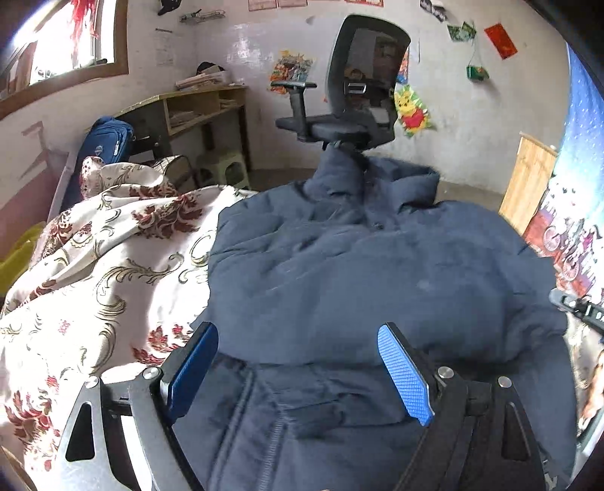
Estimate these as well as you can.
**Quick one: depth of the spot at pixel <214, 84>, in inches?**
It's 40.9 in away.

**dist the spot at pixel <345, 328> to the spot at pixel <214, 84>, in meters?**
~1.541 m

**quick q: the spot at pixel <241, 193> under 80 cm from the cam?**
Yes.

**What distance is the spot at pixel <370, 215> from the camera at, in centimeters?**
Its depth is about 36.2 cm.

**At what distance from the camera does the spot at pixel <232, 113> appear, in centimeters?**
147.9 cm, roughly.

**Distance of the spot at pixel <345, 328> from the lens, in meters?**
I'd estimate 0.175 m.

